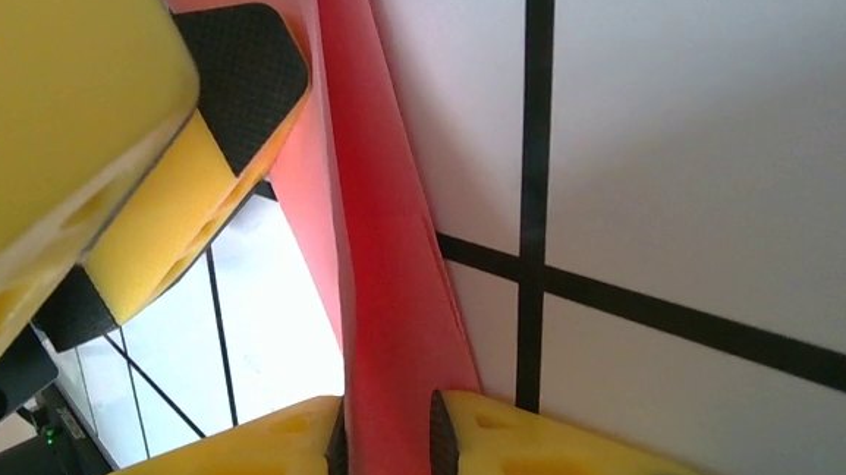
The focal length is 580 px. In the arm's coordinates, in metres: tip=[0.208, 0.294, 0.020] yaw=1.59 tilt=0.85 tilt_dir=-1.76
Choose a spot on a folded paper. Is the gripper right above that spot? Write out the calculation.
Folded paper: pixel (380, 291)
Where the gripper would land: (405, 414)
Offset right in the image ≈ -0.007 m
Offset up in the image ≈ 0.019 m
Image right, in the arm's axes = (cos(yaw), sin(yaw)) = (cos(1.59), sin(1.59)) = (-0.019, 1.000)
Image up, in the arm's axes = (-sin(yaw), cos(yaw)) = (-1.000, -0.019)
Move = offset right × image right + offset up × image up = -0.007 × (-0.019, 1.000) + 0.019 × (-1.000, -0.019) = (-0.019, -0.007) m
New position = tip + move = (0.208, 0.294) + (-0.019, -0.007) = (0.189, 0.287) m
Distance to move = √((-0.019)² + (-0.007)²) = 0.02025 m
Lined up (within 0.02 m)? 0.02025 ≥ 0.02, so no
